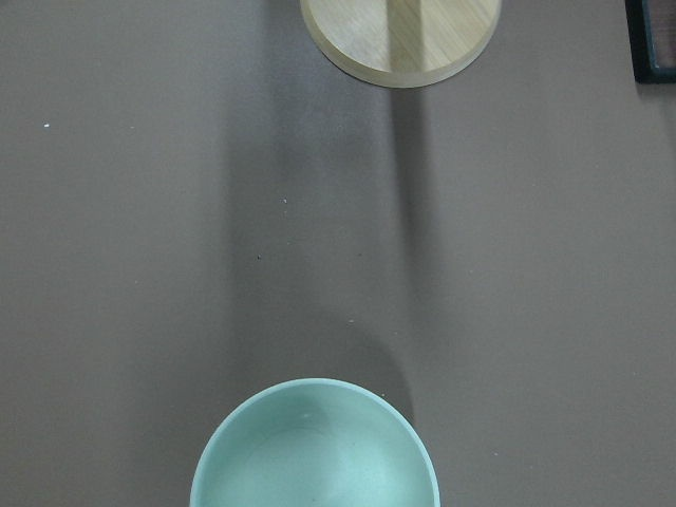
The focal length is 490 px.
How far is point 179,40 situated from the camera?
0.365 m

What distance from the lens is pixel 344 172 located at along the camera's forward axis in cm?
35.1

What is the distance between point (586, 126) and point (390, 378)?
23.2cm

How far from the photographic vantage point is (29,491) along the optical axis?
1.039 ft

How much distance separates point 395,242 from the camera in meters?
0.344

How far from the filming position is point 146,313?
13.18 inches

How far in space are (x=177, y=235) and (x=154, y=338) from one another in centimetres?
7.3

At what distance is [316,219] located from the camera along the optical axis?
0.346 metres

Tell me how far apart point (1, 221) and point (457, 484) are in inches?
14.24

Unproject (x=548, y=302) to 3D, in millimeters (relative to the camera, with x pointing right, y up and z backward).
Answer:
(145, -35, -338)

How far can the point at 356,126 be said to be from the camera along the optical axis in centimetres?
35.6

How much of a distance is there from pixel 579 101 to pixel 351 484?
1.033 feet

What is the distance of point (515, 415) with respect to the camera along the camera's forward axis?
32.7cm

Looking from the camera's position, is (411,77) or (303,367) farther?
(411,77)

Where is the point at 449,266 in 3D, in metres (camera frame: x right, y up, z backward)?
(0.077, -0.010, -0.341)

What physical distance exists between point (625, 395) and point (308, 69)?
319 mm

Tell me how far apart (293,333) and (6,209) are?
0.221 meters

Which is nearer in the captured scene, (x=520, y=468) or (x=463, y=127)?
(x=520, y=468)

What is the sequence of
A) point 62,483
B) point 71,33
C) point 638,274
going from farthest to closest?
point 71,33 > point 638,274 > point 62,483

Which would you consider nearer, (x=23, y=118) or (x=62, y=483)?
(x=62, y=483)

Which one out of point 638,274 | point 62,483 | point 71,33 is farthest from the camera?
point 71,33

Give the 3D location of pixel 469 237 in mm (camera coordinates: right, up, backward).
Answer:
(92, 10, -345)

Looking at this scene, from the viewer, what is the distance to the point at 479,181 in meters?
0.351
